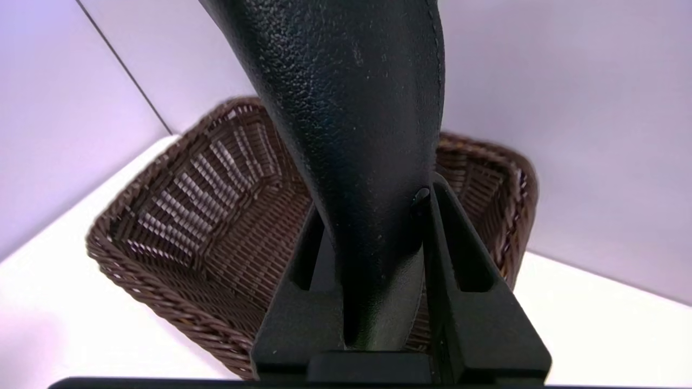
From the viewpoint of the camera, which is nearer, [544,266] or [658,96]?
[658,96]

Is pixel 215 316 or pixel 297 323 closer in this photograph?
pixel 297 323

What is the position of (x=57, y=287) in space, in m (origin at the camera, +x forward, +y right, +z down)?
(0.371, -0.311, 0.097)

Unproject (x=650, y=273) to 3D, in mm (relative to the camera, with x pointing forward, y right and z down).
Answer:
(247, 214, 55)

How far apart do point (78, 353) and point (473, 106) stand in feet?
1.282

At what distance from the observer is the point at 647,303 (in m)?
0.255

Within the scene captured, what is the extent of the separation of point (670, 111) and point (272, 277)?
0.294 metres

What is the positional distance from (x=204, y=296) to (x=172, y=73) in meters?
0.301

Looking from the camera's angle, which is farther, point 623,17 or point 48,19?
point 48,19

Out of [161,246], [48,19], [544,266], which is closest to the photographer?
[544,266]

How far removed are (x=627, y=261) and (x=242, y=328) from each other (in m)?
0.271

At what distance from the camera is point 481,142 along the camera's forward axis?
24.7 cm

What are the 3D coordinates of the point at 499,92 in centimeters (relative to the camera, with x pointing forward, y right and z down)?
(21.7, 9.3, -6.5)

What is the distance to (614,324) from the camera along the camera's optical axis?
9.85 inches

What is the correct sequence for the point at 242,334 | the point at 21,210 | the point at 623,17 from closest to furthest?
the point at 623,17, the point at 242,334, the point at 21,210

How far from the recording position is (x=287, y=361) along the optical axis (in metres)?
0.065

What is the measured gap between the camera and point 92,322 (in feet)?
1.088

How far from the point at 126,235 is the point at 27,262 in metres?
0.228

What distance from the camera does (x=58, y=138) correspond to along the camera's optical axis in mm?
435

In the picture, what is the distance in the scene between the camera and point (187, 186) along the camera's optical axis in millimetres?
331

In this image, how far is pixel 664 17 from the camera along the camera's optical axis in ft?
0.497

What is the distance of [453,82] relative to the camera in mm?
229

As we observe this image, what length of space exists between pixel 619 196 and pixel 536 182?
0.171 ft
